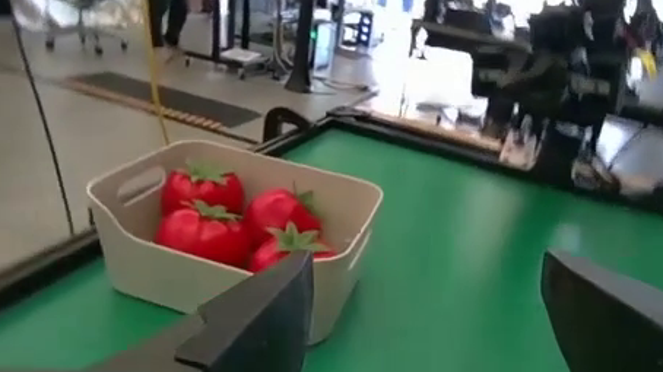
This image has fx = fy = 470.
Between the spot at pixel <443, 187> and the spot at pixel <177, 64>, how much farther out is the latter?
3.87 m
Looking at this photo, what's the depth of the spot at pixel <443, 180>?
0.66 m
Measure the spot at pixel <443, 187> to the spot at pixel <117, 56>, straight line.
4.60 m
I need the depth offset of the spot at pixel <73, 38> relative to the spot at pixel <532, 142>, please.
4.12 m
Let me know the depth of the spot at pixel <69, 50>.
4.52 m
Range to the spot at pixel <117, 56>?
4.57 m
